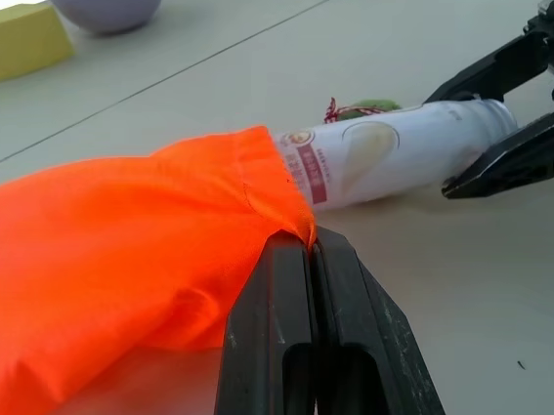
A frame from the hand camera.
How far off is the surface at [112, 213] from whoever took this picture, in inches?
About 5.5 in.
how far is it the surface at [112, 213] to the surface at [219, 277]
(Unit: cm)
5.5 cm
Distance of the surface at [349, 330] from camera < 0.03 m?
No.
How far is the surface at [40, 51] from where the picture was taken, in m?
About 0.394 m from the camera.
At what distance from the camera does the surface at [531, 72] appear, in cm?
I'd estimate 20.3 cm.
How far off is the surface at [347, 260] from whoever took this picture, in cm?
Roughly 7.7 cm.
